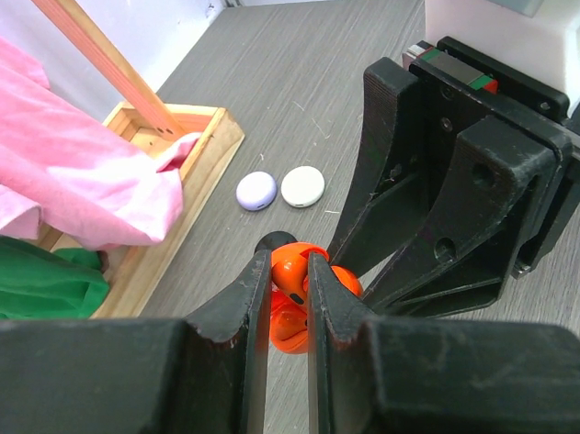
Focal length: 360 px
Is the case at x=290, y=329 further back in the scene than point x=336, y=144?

No.

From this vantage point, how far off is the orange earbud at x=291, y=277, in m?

Roughly 0.140 meters from the viewpoint.

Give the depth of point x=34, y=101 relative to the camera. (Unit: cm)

About 39.2 centimeters from the camera.

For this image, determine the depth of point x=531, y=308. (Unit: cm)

I'd say 27.3 centimeters.

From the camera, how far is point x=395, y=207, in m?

Looks like 0.164 meters.

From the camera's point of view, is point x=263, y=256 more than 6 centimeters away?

Yes.

